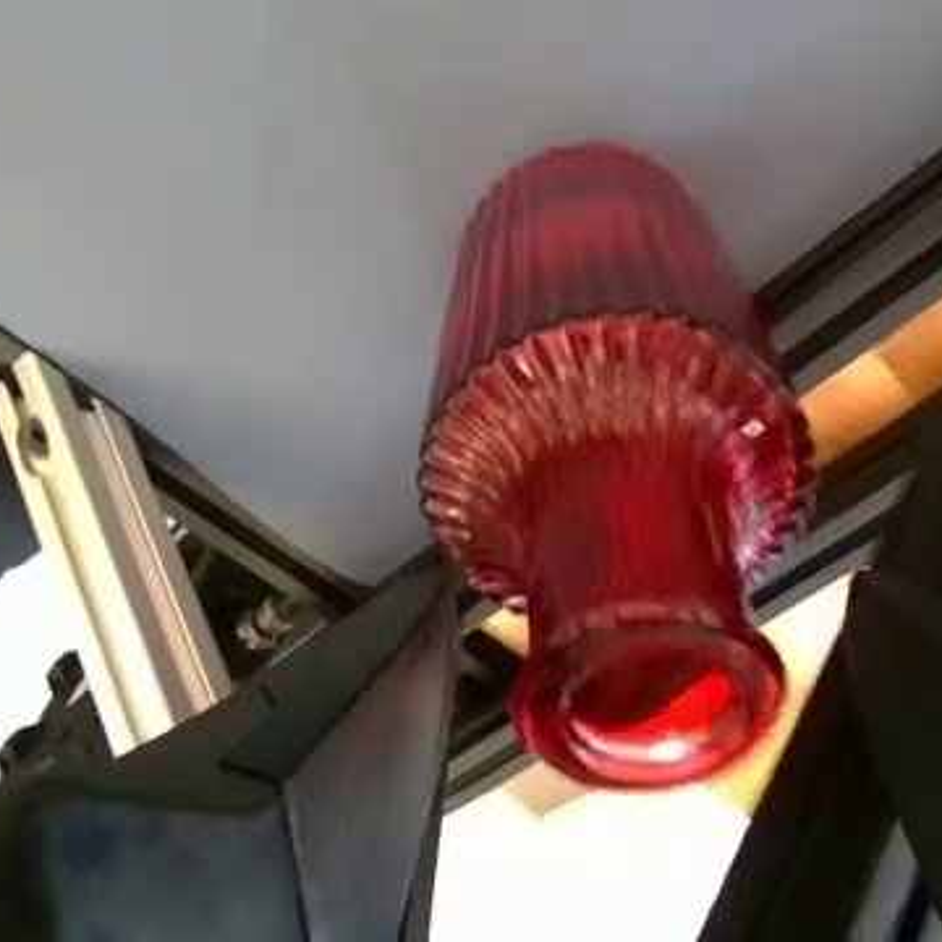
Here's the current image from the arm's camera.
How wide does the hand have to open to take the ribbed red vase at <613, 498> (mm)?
56 mm
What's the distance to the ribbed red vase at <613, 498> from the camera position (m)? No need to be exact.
0.11 m
